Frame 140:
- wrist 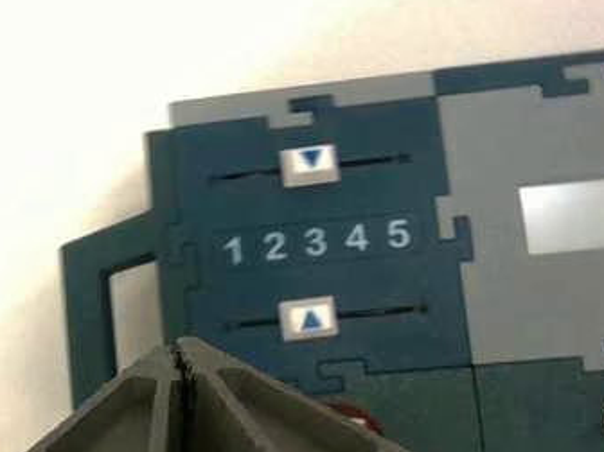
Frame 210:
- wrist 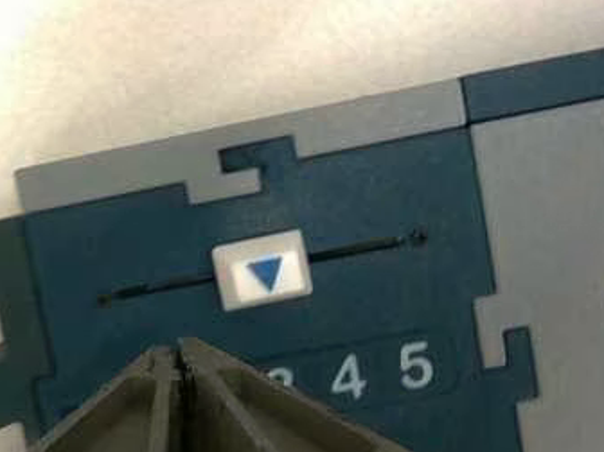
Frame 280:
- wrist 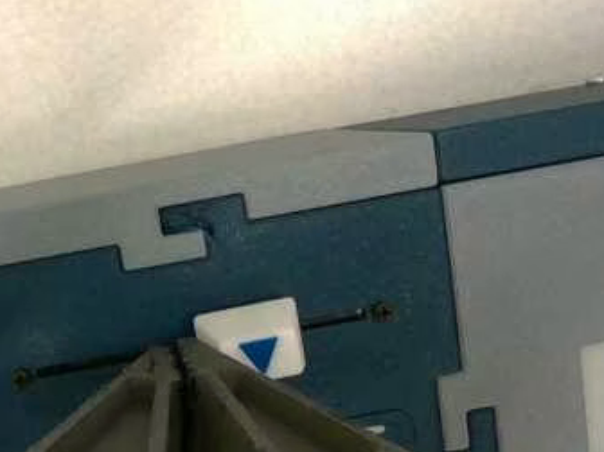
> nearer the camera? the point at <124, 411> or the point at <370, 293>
point at <124, 411>
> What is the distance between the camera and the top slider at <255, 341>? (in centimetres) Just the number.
14.7
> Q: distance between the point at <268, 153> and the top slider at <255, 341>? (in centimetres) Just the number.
3.7
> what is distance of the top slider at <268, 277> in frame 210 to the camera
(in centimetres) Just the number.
17.1
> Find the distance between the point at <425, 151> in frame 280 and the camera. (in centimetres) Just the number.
15.5
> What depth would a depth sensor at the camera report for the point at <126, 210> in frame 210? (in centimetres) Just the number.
16.8
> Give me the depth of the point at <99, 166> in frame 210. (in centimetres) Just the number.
16.8
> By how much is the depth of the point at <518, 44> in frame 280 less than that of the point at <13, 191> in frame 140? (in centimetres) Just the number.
17.8
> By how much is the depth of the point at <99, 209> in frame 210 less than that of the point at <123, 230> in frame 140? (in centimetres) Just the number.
12.4
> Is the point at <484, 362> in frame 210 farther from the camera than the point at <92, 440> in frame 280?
yes
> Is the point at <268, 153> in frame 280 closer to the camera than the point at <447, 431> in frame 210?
yes
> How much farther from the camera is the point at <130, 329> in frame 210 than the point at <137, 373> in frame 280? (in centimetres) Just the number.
5.5
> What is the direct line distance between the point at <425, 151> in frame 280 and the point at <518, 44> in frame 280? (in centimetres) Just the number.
4.7
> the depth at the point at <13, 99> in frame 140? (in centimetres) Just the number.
37.5
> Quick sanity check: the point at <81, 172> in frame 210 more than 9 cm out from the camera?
yes
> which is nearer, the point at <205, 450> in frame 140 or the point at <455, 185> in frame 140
point at <205, 450> in frame 140
